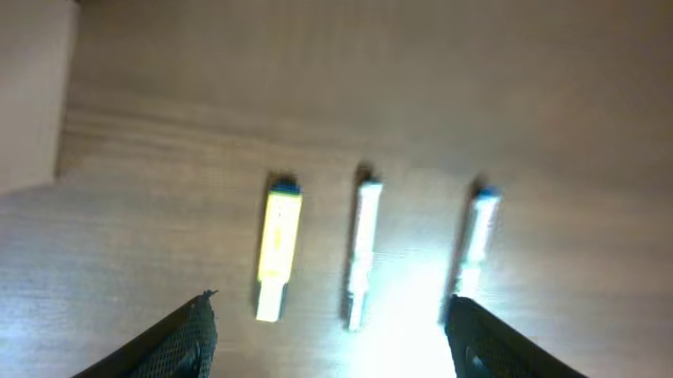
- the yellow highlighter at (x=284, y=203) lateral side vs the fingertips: left
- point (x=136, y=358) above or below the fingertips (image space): below
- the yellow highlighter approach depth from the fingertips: 6.7in
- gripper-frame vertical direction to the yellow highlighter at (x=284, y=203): down
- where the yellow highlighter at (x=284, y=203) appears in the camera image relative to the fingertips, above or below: above
